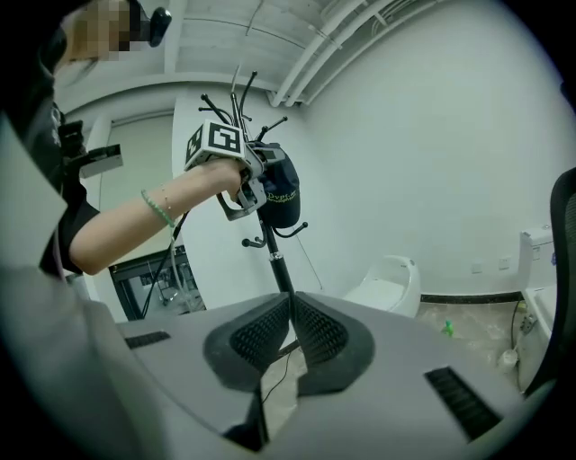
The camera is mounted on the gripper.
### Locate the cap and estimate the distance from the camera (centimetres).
(x=277, y=194), 36.2 cm

